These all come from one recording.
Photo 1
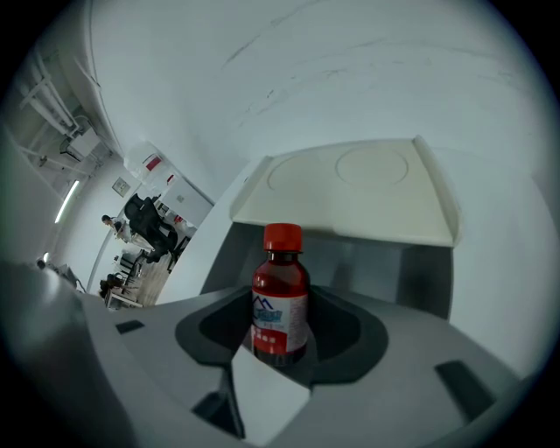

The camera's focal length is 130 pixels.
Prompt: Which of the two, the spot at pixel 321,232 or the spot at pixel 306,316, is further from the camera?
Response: spot at pixel 321,232

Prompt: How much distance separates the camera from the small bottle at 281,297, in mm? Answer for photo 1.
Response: 81

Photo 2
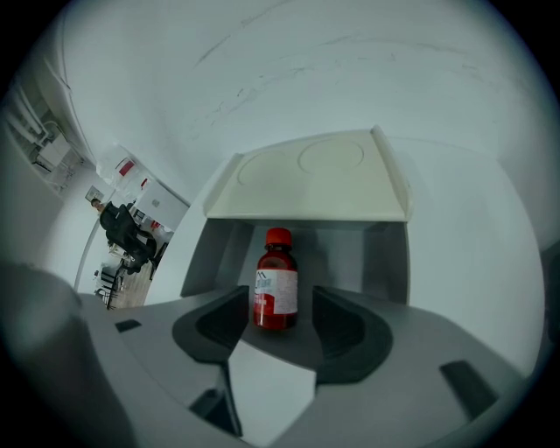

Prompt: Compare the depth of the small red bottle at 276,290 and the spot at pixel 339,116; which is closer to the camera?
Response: small red bottle at 276,290

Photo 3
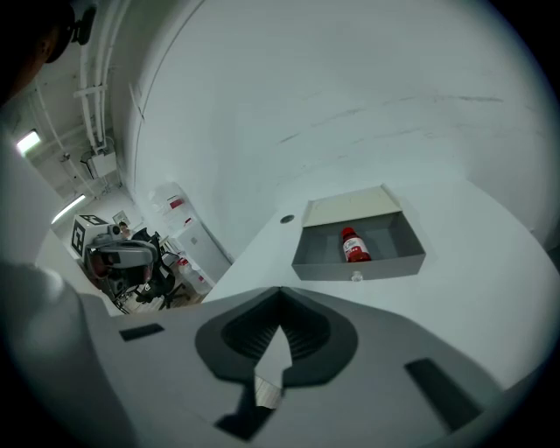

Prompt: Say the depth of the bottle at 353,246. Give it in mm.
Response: 237

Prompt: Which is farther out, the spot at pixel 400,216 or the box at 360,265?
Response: spot at pixel 400,216

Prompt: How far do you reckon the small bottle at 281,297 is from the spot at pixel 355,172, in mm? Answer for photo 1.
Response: 137

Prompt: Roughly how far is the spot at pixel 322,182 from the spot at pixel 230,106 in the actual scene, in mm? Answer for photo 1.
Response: 385

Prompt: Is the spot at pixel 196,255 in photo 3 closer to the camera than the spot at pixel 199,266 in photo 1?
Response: no

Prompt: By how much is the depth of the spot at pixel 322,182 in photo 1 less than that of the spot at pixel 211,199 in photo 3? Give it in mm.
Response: 763

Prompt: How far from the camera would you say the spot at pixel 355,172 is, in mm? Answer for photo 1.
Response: 124

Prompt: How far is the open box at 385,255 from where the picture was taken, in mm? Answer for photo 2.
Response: 121

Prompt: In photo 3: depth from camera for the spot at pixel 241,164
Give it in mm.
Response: 631

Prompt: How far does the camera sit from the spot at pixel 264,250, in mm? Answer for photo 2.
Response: 186

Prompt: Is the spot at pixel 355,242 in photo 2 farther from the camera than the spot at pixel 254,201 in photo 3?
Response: no

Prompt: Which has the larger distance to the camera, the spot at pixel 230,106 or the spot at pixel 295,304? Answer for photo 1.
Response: spot at pixel 230,106

